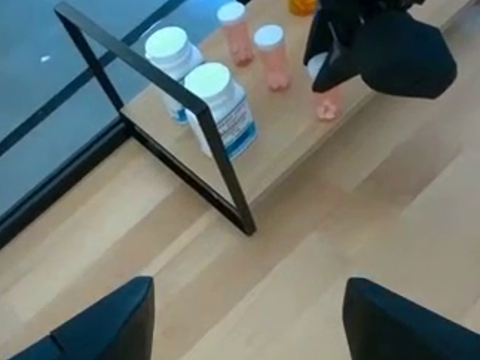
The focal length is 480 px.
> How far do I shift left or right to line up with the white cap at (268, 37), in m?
right 0.045 m
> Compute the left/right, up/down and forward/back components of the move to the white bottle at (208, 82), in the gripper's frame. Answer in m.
left 0.008 m, then up 0.030 m, then forward 0.312 m
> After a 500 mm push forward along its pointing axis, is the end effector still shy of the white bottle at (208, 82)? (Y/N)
N
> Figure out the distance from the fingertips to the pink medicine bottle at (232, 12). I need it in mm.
around 416 mm
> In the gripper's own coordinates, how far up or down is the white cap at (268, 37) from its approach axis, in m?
up 0.065 m
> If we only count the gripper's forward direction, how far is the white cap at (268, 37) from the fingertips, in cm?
around 36.5 cm
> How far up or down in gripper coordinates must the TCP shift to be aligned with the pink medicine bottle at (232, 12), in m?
up 0.089 m
